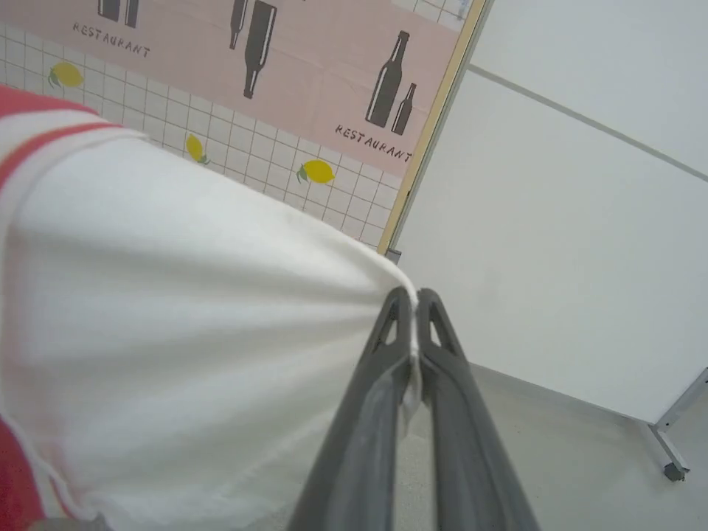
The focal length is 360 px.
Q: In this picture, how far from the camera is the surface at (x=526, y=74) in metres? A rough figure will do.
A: Approximately 0.81 metres
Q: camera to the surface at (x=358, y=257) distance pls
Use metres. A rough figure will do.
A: Approximately 0.13 metres
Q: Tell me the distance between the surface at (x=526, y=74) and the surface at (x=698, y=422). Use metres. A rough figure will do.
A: Approximately 1.62 metres
